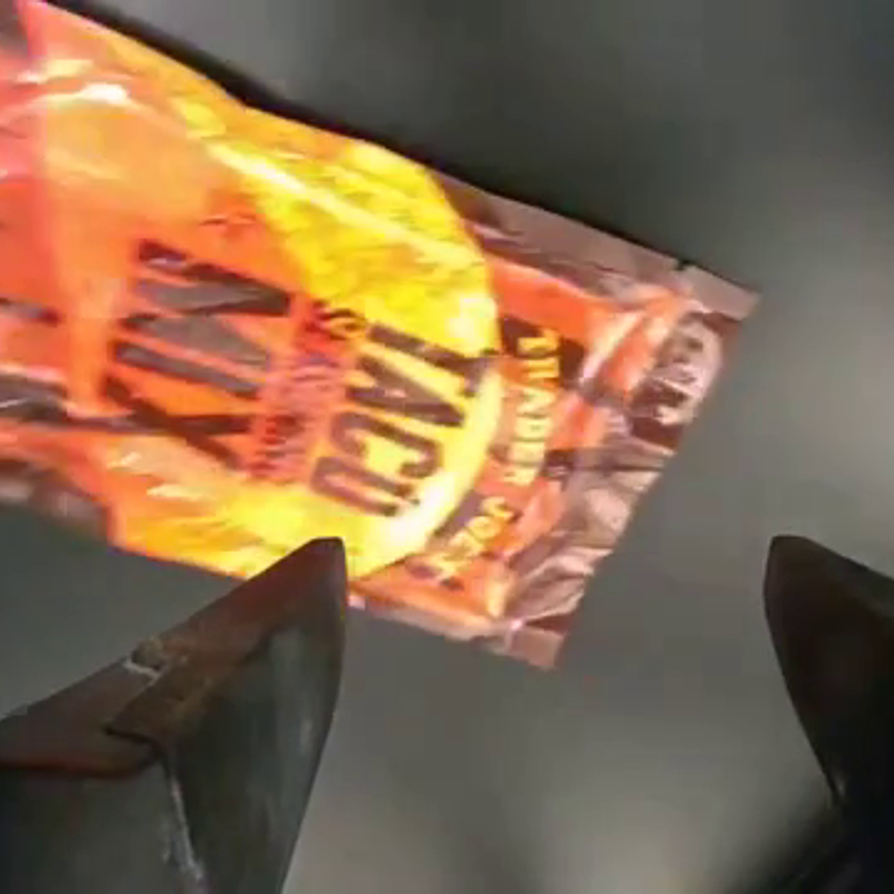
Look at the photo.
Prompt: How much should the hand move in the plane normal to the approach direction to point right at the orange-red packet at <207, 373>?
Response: left 5.9 centimetres, then up 1.9 centimetres

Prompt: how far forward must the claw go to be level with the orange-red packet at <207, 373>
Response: 3.3 centimetres

